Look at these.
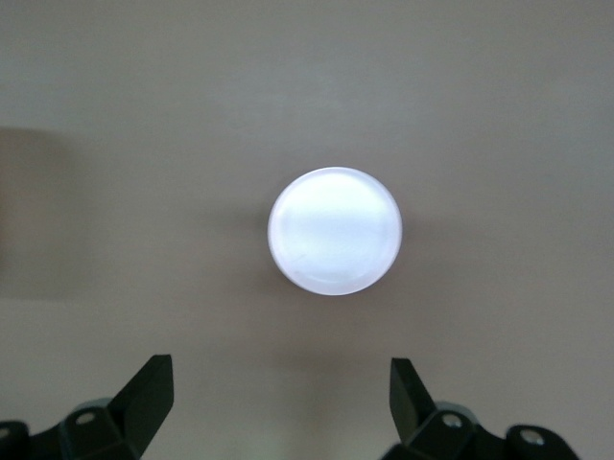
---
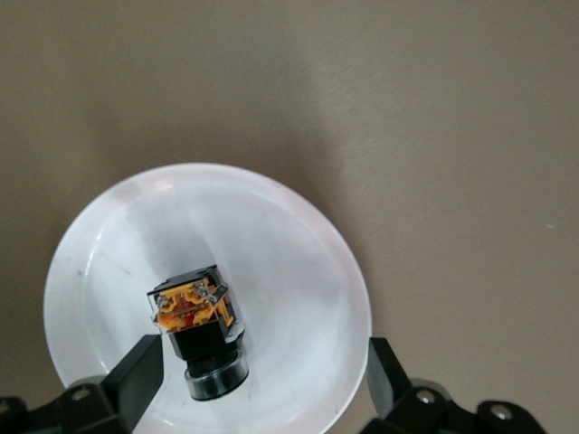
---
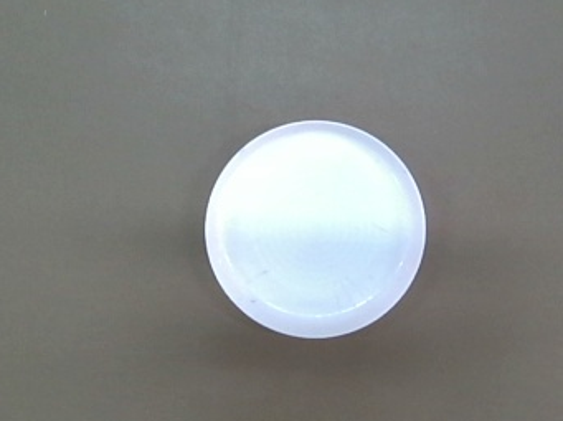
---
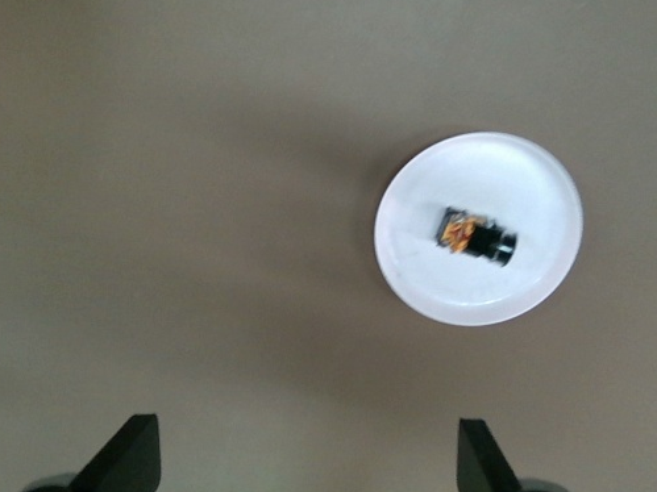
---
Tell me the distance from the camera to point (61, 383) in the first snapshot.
59.9 centimeters
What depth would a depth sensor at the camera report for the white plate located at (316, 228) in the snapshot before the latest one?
54.4 centimeters
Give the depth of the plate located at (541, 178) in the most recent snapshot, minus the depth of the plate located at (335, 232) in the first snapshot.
-9.3 centimeters
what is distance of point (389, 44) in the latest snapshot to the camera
42.7 centimeters
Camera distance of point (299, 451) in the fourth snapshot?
57.7 centimeters
